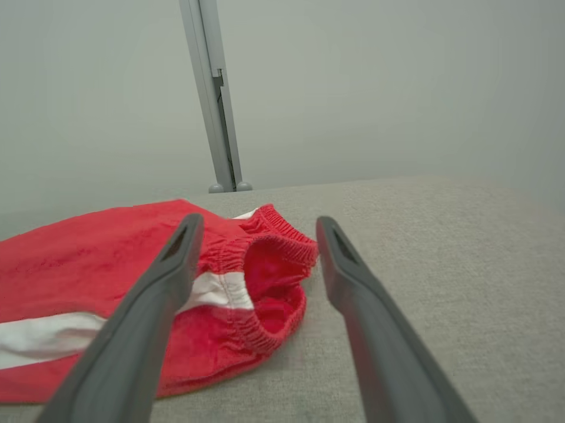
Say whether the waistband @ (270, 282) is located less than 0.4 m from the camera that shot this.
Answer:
Yep.
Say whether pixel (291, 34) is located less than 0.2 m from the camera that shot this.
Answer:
Nope.
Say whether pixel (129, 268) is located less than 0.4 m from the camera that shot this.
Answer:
Yep.
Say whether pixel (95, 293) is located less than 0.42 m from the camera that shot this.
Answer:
Yep.
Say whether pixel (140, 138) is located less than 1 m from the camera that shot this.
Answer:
Yep.
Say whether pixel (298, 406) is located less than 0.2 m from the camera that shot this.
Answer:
Yep.
